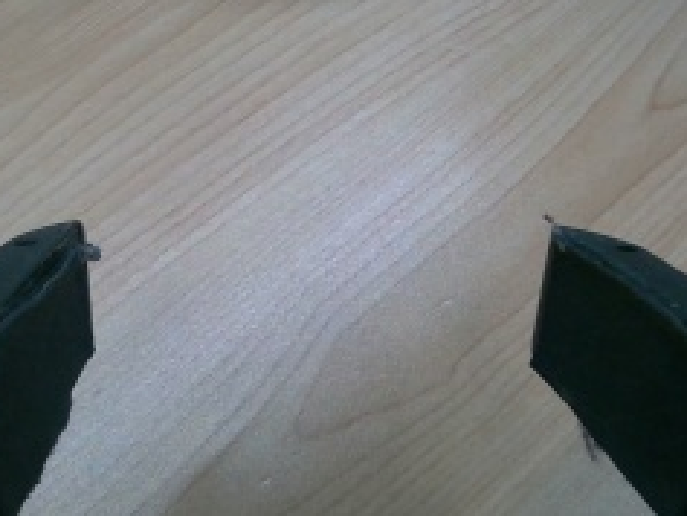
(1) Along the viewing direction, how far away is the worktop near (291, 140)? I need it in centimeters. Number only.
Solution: 17.1
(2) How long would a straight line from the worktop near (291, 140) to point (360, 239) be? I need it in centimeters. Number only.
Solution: 3.7
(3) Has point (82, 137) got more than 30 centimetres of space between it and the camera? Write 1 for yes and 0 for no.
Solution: 0
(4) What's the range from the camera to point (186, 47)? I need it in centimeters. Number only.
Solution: 19.0
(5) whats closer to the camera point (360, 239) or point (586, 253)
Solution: point (586, 253)
